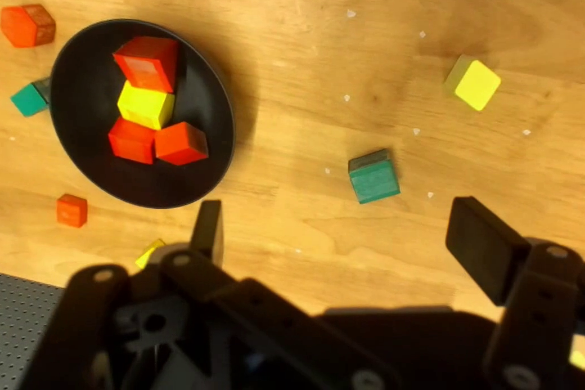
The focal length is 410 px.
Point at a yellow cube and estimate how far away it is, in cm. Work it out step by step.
Position in the image: (476, 84)
Opposite edges: (452, 67), (492, 96)
Size in pixels = sqrt((492 - 452)^2 + (96 - 67)^2) = 49 px
True size ≈ 4.0 cm
Depth = focal length * true size / size in pixels = 410 * 4.0 / 49 = 33.5 cm
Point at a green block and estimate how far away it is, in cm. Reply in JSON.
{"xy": [29, 99], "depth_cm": 41.4}
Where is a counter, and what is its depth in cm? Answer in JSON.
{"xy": [289, 226], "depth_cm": 46.0}
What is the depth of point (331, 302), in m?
0.495
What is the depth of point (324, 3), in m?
0.353
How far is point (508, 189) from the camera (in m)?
0.392
